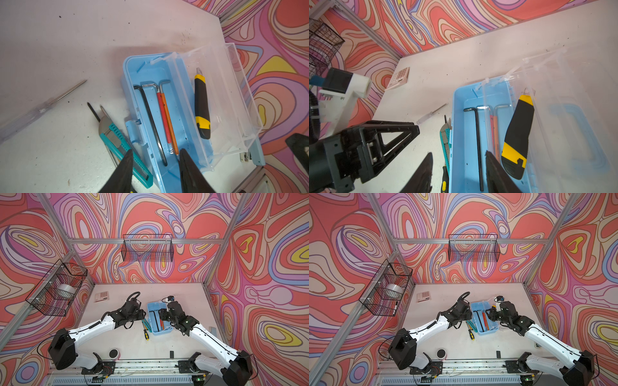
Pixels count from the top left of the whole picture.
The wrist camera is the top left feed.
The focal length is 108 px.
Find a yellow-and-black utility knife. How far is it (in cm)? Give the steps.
Pixel: (201, 107)
Edge pixels: (197, 72), (205, 138)
Span in pixels = √((205 - 197)² + (138 - 72)²) = 66 px
Physical span ≈ 15.0 cm
Depth = focal length × physical span / span in pixels = 108 × 15.0 / 66 = 24.5 cm
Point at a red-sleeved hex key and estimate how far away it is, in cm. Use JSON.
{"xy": [164, 117], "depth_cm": 28.8}
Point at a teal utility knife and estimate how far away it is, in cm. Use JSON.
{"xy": [120, 141], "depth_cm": 20.7}
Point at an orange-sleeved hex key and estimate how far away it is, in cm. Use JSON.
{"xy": [171, 125], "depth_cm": 29.1}
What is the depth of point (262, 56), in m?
0.493
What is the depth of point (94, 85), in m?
0.231
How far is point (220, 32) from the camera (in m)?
0.555
